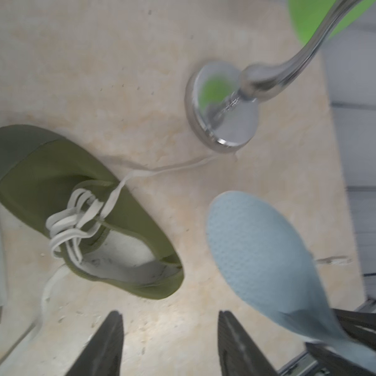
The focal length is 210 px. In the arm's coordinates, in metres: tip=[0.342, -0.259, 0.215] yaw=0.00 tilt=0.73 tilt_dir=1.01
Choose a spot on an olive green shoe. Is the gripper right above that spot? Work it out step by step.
Olive green shoe: at (85, 211)
Where the gripper would land: (98, 259)
Offset right in the picture ≈ -0.025 m
Offset up in the picture ≈ 0.053 m
Picture right, in the arm's axes = (cos(yaw), sin(yaw)) = (cos(0.00), sin(0.00)) = (1.000, 0.000)
Picture up, in the arm's axes = (-sin(yaw), cos(yaw)) = (0.000, 1.000)
Move = offset right * picture right + offset up * picture up = -0.025 * (1.000, 0.000) + 0.053 * (0.000, 1.000) = (-0.025, 0.053) m
Target = tip + move = (0.342, -0.259) + (-0.025, 0.053) = (0.317, -0.206) m
Length of the move = sqrt((-0.025)^2 + 0.053^2) = 0.059 m
Lined up (within 0.02 m)? 0.059 >= 0.02, so no
